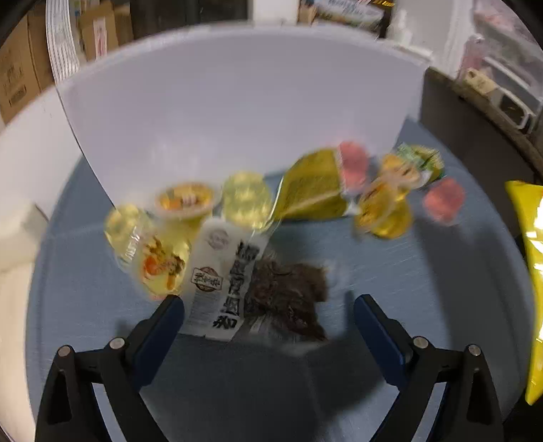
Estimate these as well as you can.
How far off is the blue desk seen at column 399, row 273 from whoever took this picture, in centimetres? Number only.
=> 13.2
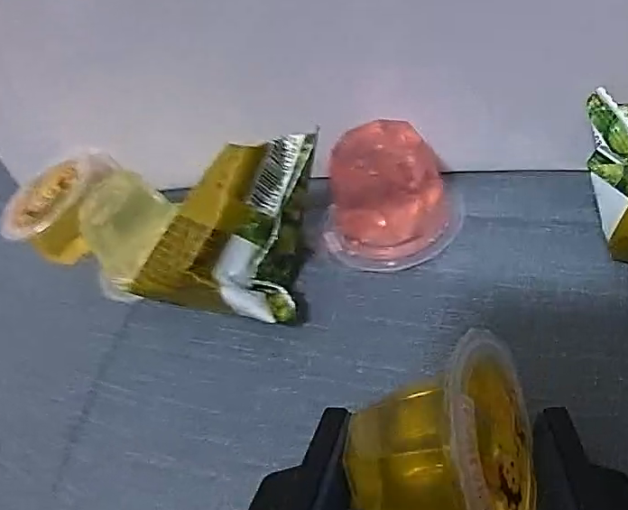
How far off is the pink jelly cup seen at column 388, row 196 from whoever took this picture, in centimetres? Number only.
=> 15.9
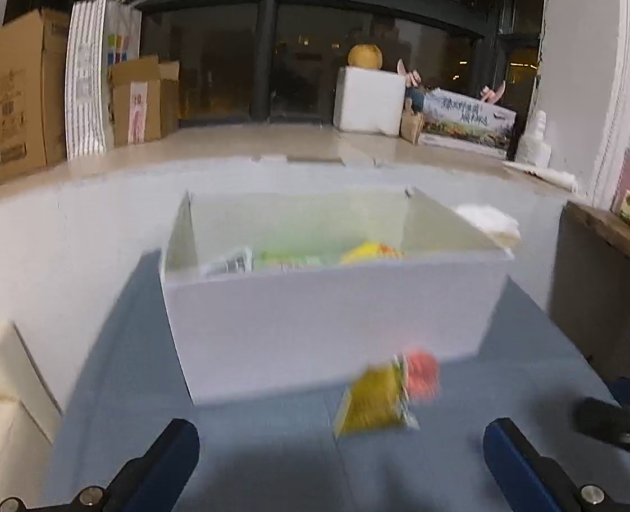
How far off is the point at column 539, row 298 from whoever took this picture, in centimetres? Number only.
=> 74.8
